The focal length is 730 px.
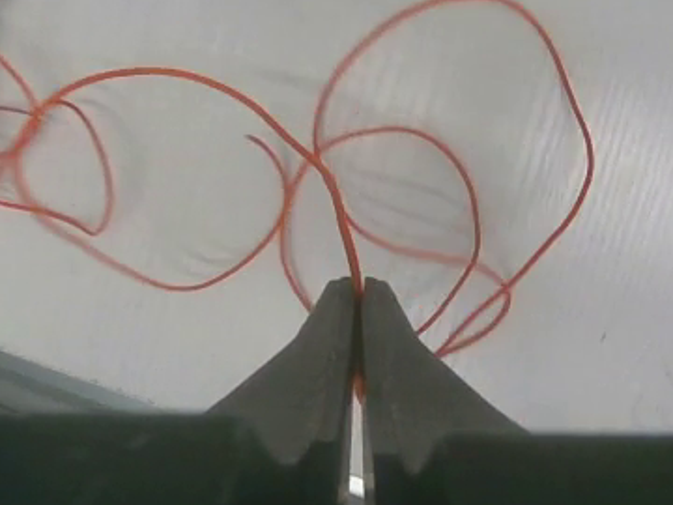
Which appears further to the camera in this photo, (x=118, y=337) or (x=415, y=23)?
(x=118, y=337)

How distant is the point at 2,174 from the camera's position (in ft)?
0.998

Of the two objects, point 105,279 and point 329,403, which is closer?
point 329,403

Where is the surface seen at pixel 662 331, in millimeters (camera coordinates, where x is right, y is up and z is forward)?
(120, -29, 266)

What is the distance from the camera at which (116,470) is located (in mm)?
33

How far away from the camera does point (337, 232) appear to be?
0.925 feet

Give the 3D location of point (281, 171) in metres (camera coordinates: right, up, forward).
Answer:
(-0.021, 0.032, 0.281)

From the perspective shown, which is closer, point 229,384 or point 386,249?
point 386,249

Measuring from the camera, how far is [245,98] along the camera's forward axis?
10.96 inches

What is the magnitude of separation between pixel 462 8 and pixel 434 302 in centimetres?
11.0

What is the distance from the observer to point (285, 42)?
271 millimetres

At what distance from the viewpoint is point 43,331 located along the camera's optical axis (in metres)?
0.316

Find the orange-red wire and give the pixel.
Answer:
[344, 234]

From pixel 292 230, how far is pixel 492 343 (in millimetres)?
88

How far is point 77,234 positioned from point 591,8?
0.218m

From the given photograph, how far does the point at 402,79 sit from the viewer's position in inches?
10.46

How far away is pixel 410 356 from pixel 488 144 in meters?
0.179

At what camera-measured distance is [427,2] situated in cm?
25.9
